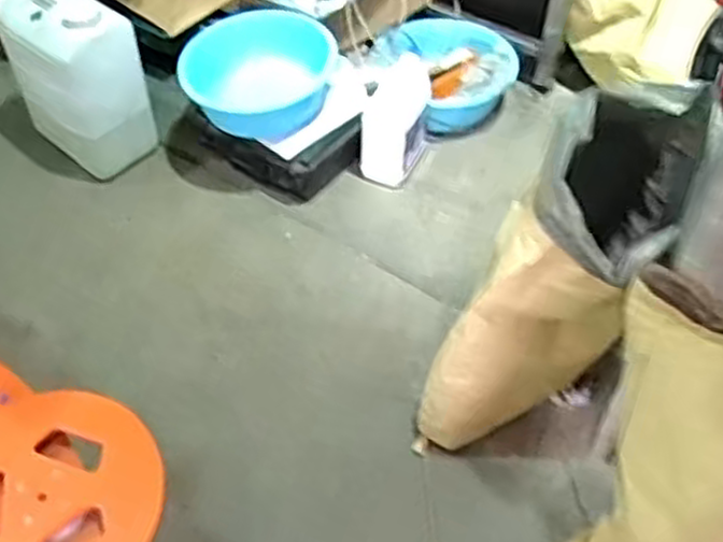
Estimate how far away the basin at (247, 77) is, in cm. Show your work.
Edge pixels: (176, 68), (335, 68)
Physical span ≈ 37.2 cm
Apparent span = 335 − 176 = 159 px
Focal length ≈ 810 px
Distance = focal length × physical span ÷ apparent span = 810 × 37.2 ÷ 159 = 189.5 cm
